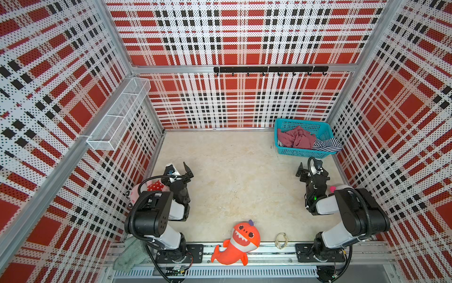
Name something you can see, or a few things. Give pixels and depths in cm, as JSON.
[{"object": "white wire mesh shelf", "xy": [107, 135], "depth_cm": 69.8}, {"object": "clear plastic ring loop", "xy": [282, 233], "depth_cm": 79.7}, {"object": "red shark plush toy", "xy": [247, 233], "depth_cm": 72.2}]
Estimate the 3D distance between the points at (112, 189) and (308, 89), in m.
1.168
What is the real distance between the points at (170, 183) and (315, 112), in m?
1.012
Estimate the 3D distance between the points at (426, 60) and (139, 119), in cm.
131.6
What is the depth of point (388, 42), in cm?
75.5
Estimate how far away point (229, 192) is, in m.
0.940
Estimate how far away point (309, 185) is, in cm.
75.0
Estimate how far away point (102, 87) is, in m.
0.736
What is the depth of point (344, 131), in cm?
106.1
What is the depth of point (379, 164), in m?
0.808
